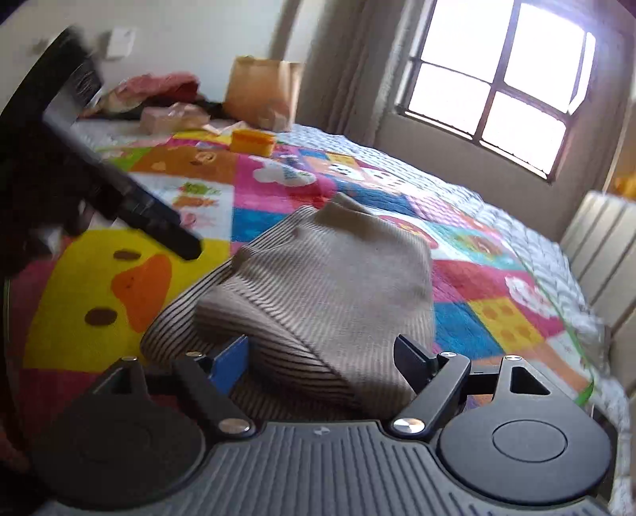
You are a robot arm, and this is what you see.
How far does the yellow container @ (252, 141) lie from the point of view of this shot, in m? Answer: 0.69m
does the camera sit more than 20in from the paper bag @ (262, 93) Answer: yep
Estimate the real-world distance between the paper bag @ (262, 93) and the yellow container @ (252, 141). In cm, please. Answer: 61cm
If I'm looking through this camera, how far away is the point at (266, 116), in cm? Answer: 116cm
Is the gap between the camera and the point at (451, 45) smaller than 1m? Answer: nope
